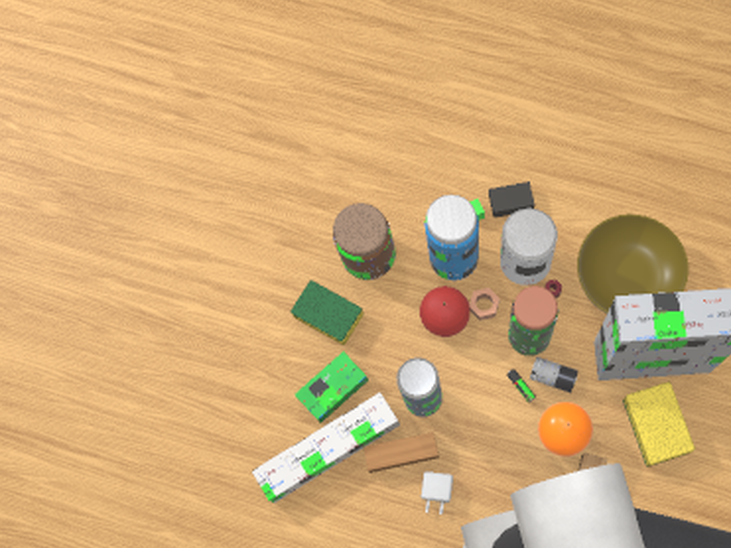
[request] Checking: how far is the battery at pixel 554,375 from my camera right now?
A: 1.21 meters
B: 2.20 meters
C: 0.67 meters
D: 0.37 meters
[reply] A
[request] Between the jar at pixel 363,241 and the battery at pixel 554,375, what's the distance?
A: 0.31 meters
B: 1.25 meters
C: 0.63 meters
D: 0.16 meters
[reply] A
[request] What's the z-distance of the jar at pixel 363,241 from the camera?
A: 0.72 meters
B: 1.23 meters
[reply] B
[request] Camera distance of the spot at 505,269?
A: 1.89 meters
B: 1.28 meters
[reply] B
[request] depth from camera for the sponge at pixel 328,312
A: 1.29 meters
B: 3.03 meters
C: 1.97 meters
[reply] A
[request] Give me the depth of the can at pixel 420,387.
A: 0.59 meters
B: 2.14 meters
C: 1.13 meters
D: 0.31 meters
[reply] C
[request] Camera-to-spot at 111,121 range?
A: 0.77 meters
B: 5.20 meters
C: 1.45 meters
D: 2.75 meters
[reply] C
